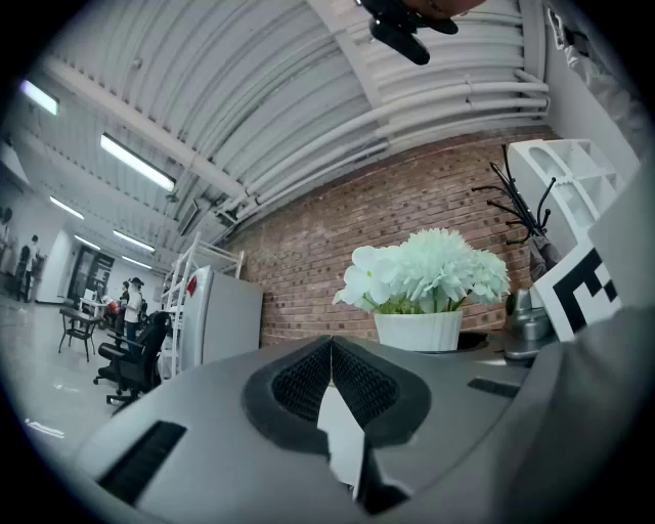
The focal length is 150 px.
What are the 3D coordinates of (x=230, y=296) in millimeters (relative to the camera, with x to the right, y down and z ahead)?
(-768, 283, 1072)

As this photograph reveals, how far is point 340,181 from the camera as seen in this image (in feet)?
4.882

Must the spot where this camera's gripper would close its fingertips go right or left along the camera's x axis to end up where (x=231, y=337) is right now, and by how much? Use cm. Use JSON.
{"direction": "left", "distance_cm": 74.8}

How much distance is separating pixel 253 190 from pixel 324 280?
1.337 metres

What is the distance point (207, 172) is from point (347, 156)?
169.2cm

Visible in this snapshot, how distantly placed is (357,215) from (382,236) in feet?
0.990

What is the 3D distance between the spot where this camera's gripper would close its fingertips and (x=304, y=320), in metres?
1.100

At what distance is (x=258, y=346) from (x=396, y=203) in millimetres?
1630

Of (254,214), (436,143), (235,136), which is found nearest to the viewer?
(436,143)

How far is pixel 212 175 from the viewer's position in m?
1.524

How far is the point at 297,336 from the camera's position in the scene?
43.19 inches

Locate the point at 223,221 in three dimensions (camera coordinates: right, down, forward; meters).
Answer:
(-1.639, -0.601, 2.092)

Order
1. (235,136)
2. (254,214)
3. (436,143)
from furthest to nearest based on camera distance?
(254,214) → (235,136) → (436,143)

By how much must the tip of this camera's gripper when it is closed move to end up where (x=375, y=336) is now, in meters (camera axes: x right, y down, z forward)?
(0.262, 0.395, 0.724)

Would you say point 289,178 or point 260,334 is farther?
point 289,178

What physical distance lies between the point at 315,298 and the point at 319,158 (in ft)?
4.176

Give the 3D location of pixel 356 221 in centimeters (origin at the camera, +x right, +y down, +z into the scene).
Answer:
(21.9, -30.8, 119.6)

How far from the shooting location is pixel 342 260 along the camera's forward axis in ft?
3.725

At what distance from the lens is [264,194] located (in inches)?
64.89

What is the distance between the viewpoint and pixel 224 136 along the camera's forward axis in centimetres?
126.9

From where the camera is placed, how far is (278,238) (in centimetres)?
165.0

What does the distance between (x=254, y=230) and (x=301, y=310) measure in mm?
1461

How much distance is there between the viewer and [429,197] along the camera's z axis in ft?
3.126

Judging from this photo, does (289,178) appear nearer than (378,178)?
No

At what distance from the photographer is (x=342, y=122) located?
128.3 cm

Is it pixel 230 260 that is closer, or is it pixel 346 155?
pixel 346 155

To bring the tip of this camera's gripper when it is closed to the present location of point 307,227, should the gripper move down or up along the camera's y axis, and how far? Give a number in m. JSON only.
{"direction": "up", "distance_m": 0.369}
